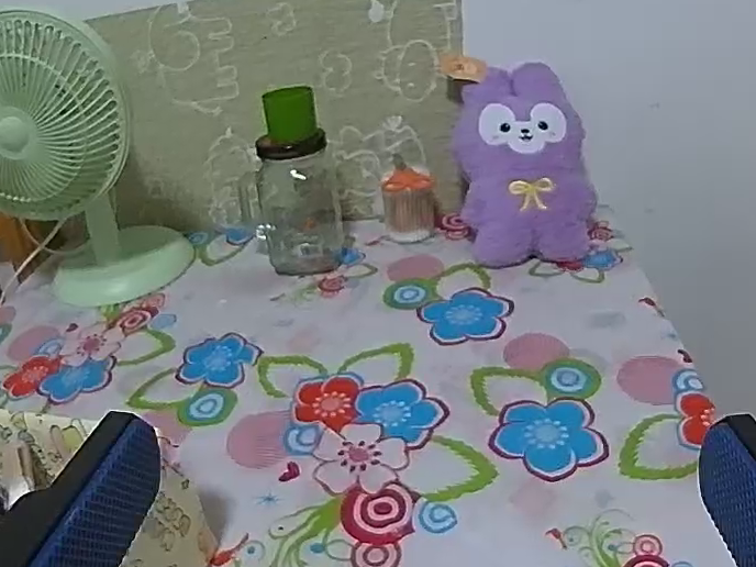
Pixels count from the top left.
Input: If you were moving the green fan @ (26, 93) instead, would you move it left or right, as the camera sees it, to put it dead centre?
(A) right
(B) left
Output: (A)
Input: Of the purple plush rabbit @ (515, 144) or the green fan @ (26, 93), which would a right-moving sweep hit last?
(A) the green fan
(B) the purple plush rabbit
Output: (B)
